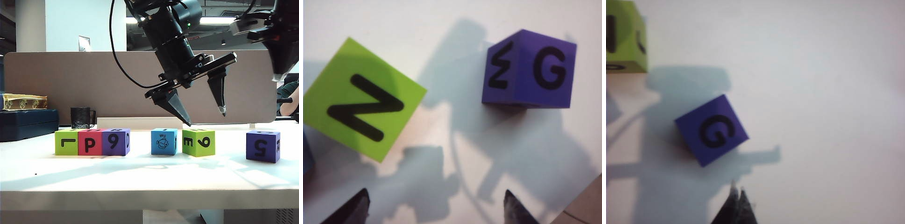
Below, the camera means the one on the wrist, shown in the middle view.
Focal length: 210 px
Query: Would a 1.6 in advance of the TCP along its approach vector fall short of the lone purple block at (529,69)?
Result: Yes
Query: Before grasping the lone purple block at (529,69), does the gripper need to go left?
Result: No
